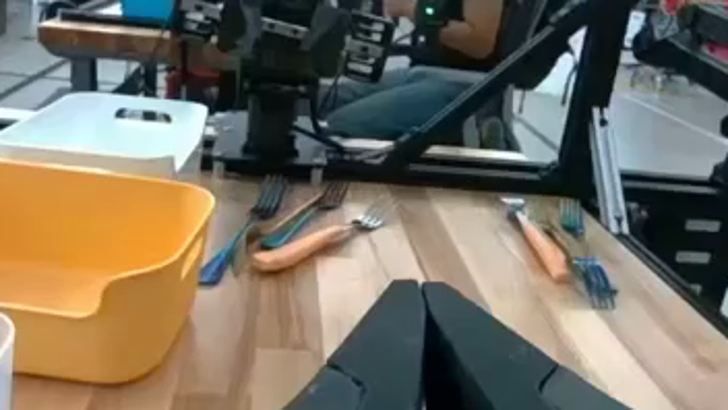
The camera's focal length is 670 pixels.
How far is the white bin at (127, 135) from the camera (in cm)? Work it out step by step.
Physical size: about 15.4 cm
Opposite edges: (17, 123), (202, 142)
Size in the image = sqrt((202 - 17)^2 + (142 - 123)^2) = 186 px
Distance = focal length * physical size / size in the image = 670 * 15.4 / 186 = 55.5 cm
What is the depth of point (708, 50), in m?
0.87
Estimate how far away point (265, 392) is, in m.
0.40
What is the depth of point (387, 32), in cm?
60.3
